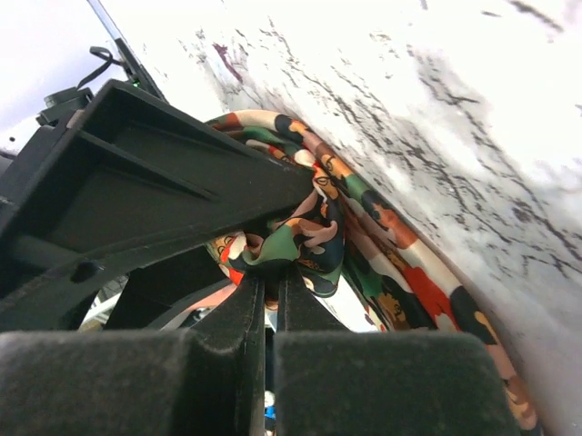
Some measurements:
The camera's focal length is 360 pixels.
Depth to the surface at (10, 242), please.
Estimated at 3.9 in.
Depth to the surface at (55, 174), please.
Estimated at 4.2 in.
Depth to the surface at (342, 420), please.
Estimated at 1.2 in.
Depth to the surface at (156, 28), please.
Estimated at 10.4 in.
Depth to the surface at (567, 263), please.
Estimated at 2.5 in.
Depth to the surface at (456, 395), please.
Estimated at 1.2 in.
